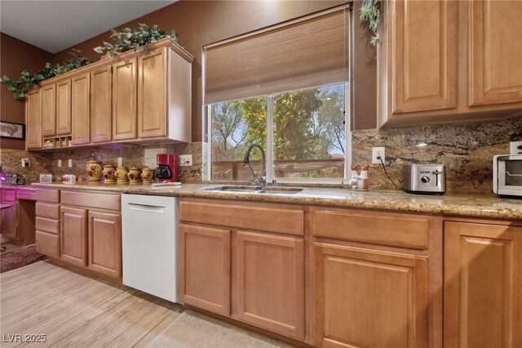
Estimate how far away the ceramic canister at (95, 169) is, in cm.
276.2
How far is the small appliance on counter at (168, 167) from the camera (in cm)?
224.0
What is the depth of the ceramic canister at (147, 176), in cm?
235.9
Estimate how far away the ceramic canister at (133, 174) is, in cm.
240.0
